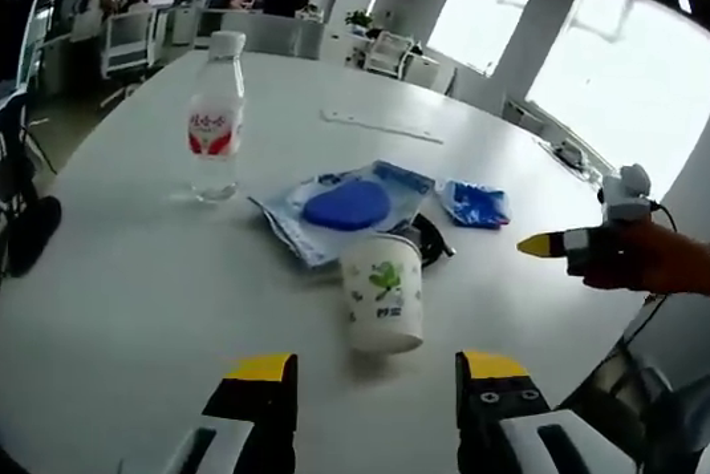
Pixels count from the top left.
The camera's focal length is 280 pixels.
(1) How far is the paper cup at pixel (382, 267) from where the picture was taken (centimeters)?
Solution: 20.2 centimeters
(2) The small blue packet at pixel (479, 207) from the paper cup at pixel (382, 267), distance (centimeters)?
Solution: 28.8 centimeters
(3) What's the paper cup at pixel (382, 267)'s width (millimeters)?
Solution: 56 millimeters
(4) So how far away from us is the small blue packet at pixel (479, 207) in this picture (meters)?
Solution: 0.432 meters
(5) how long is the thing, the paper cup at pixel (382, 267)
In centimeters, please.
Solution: 8.8 centimeters
